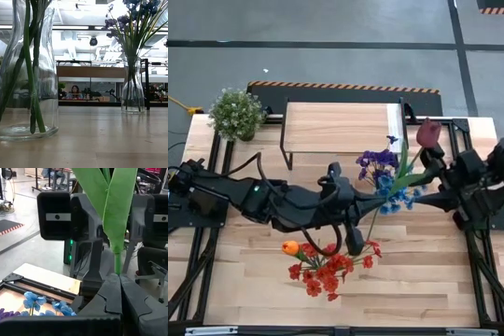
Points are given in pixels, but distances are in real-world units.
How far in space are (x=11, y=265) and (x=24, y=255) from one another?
0.291 metres

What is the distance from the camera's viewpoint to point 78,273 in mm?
1987

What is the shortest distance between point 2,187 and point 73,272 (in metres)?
3.536

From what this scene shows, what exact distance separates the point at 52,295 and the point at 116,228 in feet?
2.115

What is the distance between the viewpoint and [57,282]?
0.785 meters

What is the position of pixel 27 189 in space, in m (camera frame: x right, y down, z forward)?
(-1.738, -1.959, 5.485)

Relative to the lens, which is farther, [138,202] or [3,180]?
[3,180]

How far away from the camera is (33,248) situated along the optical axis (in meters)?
2.737

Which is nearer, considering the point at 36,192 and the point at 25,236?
the point at 25,236

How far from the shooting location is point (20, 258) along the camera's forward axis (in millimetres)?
2476

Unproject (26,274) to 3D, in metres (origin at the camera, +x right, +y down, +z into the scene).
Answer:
(-0.260, 0.103, 0.808)

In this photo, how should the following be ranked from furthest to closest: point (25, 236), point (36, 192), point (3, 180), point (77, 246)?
point (36, 192) > point (3, 180) > point (25, 236) > point (77, 246)

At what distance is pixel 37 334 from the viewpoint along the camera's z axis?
0.037m

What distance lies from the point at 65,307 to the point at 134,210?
0.763 ft

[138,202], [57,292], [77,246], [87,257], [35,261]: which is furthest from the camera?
[35,261]

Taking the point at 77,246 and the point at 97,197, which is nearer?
the point at 97,197

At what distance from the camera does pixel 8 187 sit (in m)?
4.797

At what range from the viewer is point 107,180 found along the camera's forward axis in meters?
0.107

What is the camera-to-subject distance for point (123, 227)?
0.105 metres

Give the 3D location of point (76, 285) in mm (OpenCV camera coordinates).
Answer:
(-33, 155, 781)

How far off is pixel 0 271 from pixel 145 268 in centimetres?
179.4

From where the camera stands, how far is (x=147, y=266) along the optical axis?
6.557ft
